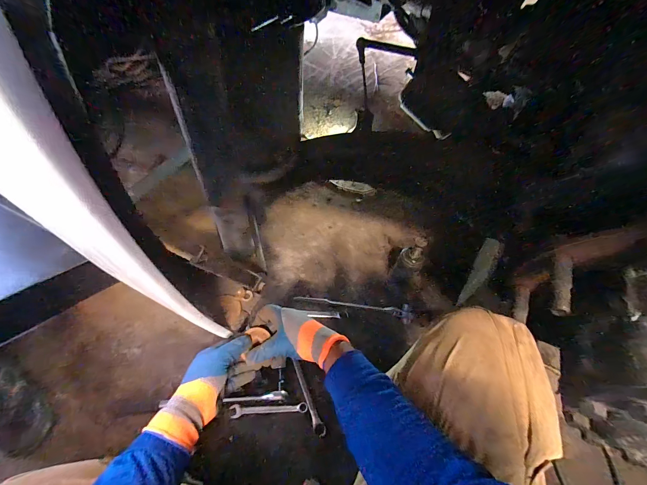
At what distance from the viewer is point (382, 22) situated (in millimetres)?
1817

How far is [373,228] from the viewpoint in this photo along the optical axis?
106.8 centimetres

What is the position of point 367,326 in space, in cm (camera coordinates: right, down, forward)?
(13.0, 24.7, 85.1)

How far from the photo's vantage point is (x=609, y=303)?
36.4 cm

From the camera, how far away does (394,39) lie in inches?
71.41

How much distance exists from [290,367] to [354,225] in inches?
21.41

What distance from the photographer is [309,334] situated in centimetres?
45.5

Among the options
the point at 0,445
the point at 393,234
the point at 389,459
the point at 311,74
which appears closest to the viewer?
the point at 389,459

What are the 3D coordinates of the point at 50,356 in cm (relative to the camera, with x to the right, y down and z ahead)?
(-68.4, 28.6, 72.8)

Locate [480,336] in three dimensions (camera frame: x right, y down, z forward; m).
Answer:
(0.208, 0.124, 0.383)

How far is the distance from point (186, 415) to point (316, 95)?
1414 mm

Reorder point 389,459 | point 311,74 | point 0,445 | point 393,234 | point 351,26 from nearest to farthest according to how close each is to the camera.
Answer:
1. point 389,459
2. point 0,445
3. point 393,234
4. point 311,74
5. point 351,26

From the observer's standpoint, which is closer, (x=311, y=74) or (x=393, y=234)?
(x=393, y=234)

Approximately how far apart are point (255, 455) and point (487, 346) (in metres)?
0.61

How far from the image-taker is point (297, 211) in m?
1.11

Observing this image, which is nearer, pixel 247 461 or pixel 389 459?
pixel 389 459

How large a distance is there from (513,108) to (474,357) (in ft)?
1.80

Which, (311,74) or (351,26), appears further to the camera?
(351,26)

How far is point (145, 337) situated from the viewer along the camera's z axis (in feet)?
2.64

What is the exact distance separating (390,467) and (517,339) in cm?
23.2

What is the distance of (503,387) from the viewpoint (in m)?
0.36

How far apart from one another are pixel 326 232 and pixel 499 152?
56.1cm

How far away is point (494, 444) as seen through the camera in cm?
34.1
